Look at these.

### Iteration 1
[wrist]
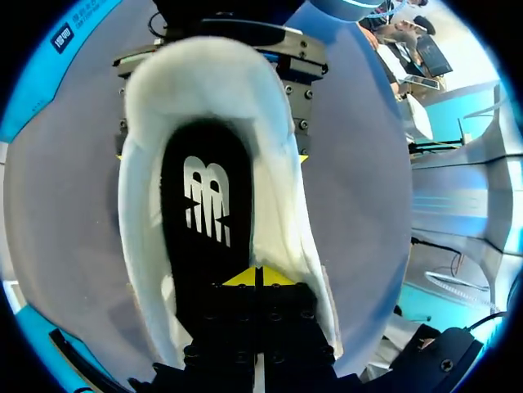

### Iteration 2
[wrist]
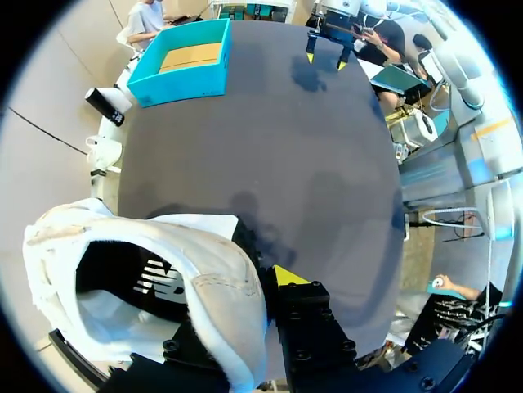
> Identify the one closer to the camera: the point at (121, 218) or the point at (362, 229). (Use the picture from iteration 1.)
the point at (121, 218)
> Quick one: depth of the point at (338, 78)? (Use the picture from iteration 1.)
19.0 cm
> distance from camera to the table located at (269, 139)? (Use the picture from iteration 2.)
46.7 cm
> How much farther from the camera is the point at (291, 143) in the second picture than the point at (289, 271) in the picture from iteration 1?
37.8 cm
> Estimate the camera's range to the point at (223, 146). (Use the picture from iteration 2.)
45.3 cm
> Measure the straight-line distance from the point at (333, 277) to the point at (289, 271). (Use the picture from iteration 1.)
13.3 cm
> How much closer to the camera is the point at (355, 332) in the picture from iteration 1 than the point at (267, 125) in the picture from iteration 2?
25.7 cm
